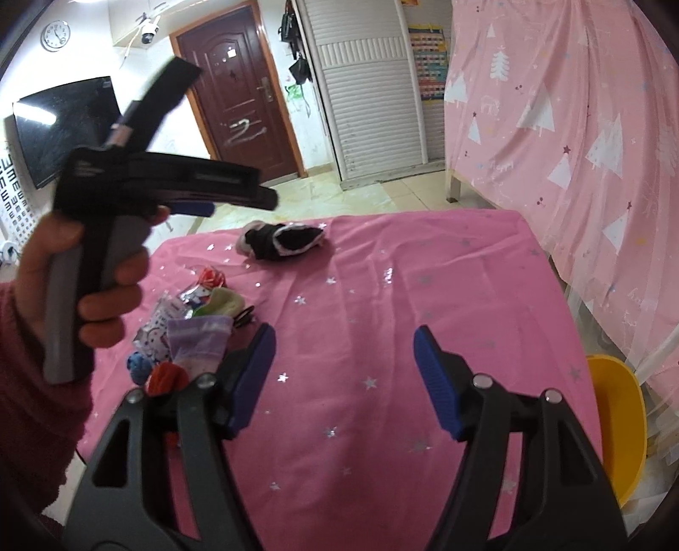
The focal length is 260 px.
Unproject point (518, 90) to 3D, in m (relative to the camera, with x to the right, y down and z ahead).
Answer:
(0.774, -0.785, 0.761)

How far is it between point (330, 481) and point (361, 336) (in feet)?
0.36

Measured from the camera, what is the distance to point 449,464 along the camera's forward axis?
0.355 feet

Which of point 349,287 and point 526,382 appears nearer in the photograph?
point 526,382

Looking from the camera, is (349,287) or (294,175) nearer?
(349,287)

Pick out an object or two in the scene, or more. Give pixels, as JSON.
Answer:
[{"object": "yellow basin", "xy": [615, 424]}]

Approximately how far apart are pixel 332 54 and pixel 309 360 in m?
2.04

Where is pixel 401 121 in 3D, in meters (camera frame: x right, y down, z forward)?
(0.458, -1.175, 1.841)

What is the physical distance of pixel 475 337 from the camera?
0.17 m

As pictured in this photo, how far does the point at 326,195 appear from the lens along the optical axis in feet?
7.11

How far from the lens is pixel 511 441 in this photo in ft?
0.35

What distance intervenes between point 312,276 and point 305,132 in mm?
2487

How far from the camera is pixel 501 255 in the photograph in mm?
220

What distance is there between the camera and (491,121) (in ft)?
3.29

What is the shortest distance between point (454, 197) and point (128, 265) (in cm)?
189.7

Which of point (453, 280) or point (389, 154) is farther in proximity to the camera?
point (389, 154)

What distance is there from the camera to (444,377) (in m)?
0.08

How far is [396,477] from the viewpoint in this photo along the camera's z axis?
11.0 centimetres
